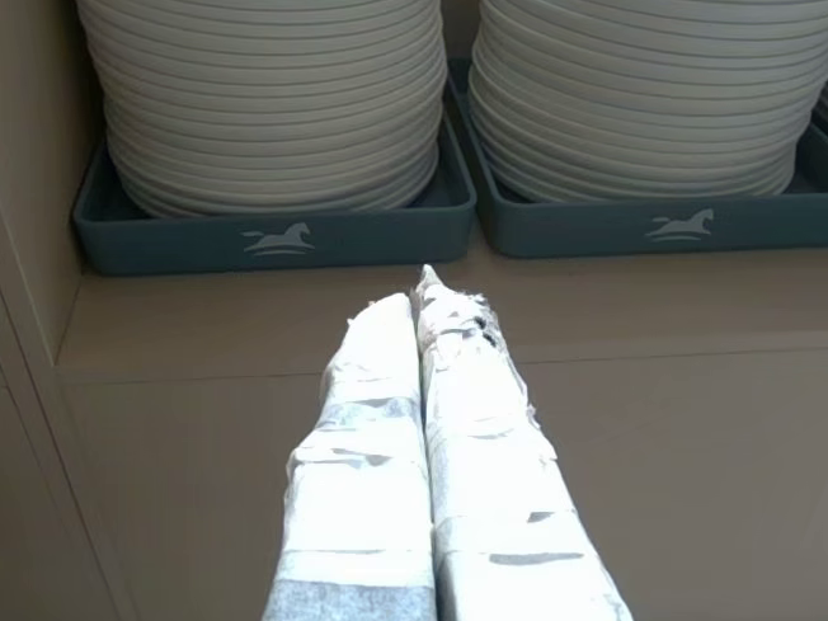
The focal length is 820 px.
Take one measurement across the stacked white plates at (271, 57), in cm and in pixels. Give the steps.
True span ~ 22.2 cm
Opposite edges: (92, 57), (445, 57)
Span in pixels = 445 - 92 = 353 px
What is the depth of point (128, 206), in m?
0.565
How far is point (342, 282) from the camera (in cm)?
53.0
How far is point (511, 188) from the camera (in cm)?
56.7
